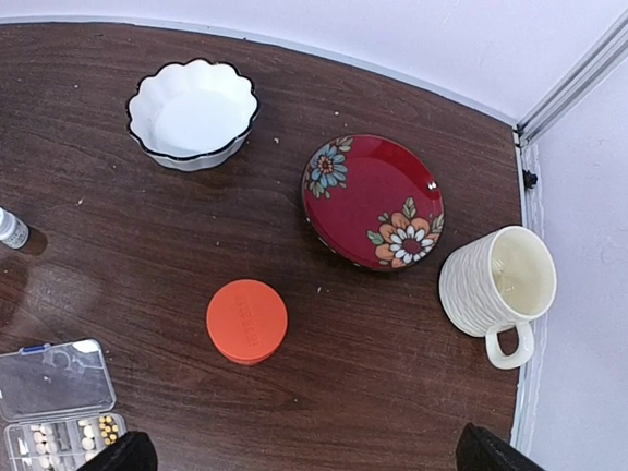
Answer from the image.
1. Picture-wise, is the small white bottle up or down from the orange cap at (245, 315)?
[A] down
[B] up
B
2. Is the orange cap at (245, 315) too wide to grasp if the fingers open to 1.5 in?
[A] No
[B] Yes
B
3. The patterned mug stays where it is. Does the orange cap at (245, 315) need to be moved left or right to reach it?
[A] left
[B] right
B
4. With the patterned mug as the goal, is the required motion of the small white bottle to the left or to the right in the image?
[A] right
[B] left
A
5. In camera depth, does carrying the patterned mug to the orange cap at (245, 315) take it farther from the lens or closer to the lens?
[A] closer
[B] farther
A
